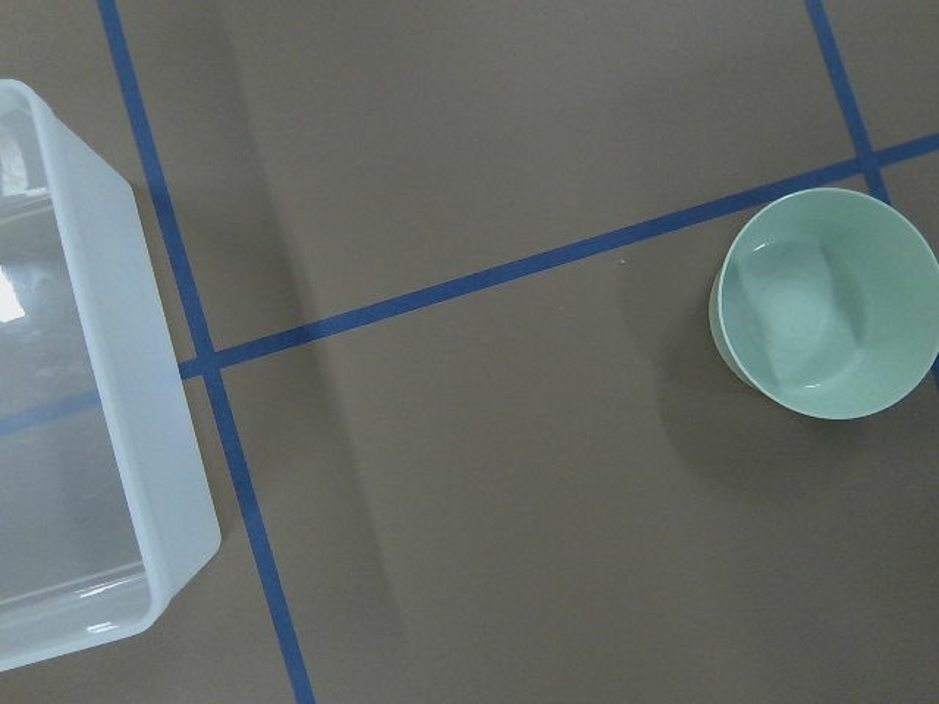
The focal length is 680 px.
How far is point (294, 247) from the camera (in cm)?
38.8
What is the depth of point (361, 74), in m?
0.394
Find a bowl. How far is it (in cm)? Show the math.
Pixel: (826, 302)
Endpoints: (823, 188), (823, 418)
Size in pixels = 418 − 188 = 230 px
True size ≈ 12.1 cm
Depth = focal length × true size ÷ size in pixels = 680 × 12.1 ÷ 230 = 35.8 cm
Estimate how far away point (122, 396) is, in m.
0.295
